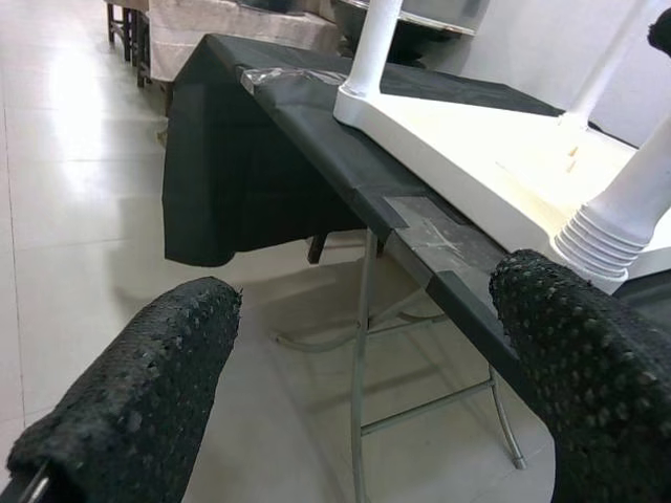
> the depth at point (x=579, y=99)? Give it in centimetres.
71.8 cm
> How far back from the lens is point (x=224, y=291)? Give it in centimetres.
9.6 cm
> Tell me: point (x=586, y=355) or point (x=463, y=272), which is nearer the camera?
point (x=586, y=355)
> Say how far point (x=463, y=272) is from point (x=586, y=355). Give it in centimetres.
26.6 cm
